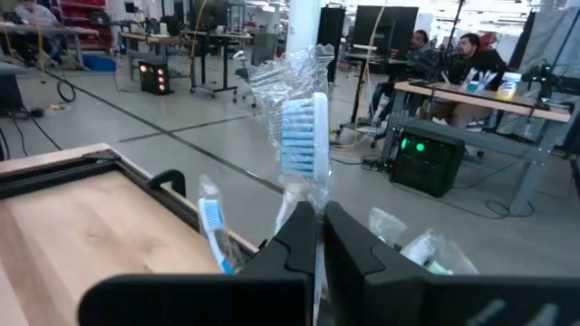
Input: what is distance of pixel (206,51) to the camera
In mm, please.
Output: 4810 millimetres
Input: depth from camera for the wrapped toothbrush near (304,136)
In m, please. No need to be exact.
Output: 0.11 metres
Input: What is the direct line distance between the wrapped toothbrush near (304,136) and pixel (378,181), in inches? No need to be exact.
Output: 106 inches
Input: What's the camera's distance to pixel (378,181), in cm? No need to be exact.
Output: 267 centimetres
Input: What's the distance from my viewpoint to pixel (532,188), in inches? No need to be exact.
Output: 90 inches
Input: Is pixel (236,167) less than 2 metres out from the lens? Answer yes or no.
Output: no
